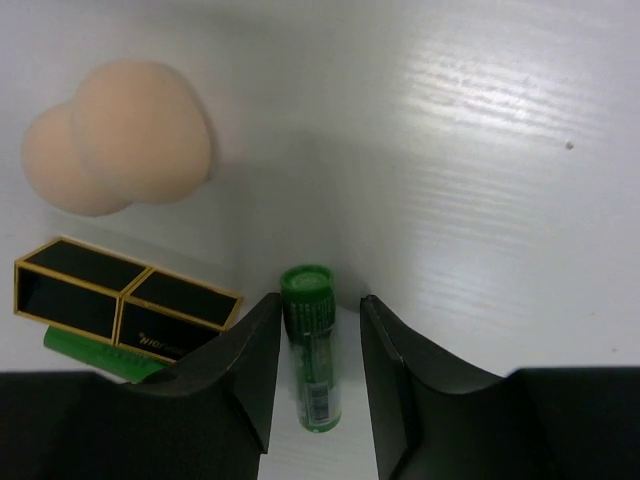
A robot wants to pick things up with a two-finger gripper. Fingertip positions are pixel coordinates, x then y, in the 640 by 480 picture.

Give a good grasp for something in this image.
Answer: [[85, 35], [169, 231]]

